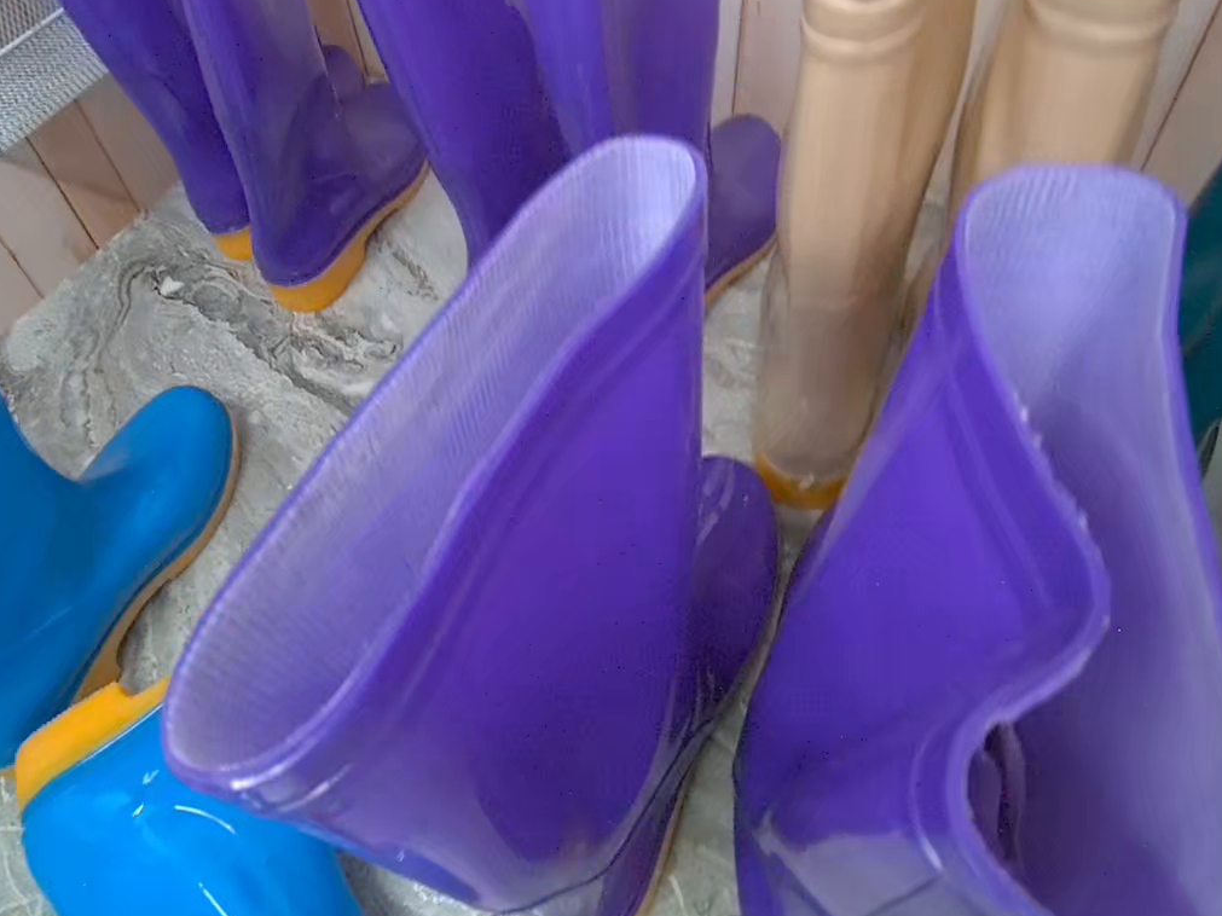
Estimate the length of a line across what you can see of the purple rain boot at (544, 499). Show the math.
Physical size ≈ 16.2 cm
Edges: (373, 862), (701, 170)
Apparent size = √((701 - 373)² + (862 - 170)²) = 766 px
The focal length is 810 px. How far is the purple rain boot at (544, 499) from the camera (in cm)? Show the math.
Depth = focal length × physical size / apparent size = 810 × 16.2 / 766 = 17.1 cm
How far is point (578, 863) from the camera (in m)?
0.257
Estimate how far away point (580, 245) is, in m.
0.193
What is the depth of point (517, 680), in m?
0.185
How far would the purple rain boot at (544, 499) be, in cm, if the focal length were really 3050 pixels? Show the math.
Depth = focal length × physical size / apparent size = 3050 × 16.2 / 766 = 64.5 cm
